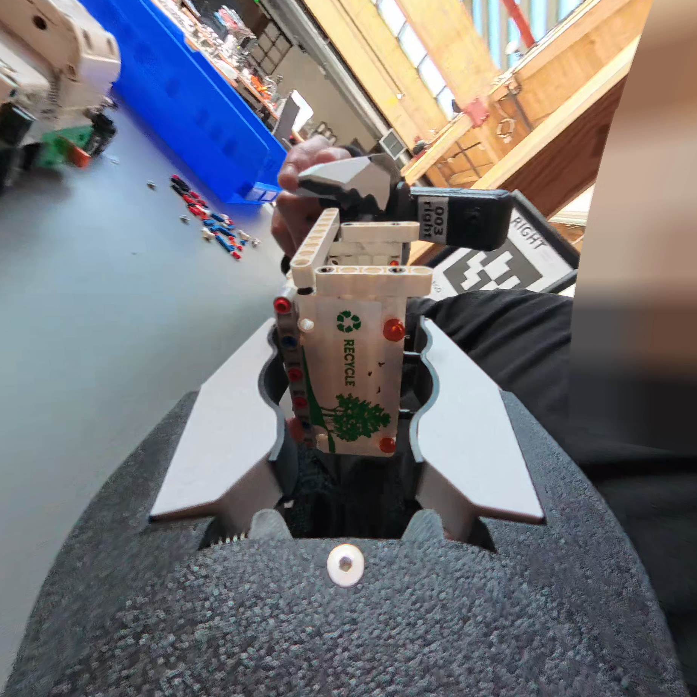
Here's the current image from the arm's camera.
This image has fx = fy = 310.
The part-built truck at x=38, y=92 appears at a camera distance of 149 millimeters.
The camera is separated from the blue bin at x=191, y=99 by 407 millimeters.
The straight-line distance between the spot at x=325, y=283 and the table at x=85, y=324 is 151 millimeters.
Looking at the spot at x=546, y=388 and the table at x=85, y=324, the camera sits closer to the table at x=85, y=324.
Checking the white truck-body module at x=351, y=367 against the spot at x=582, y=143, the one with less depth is the white truck-body module at x=351, y=367.
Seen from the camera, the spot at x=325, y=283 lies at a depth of 106 millimeters.
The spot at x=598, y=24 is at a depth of 2782 millimeters.
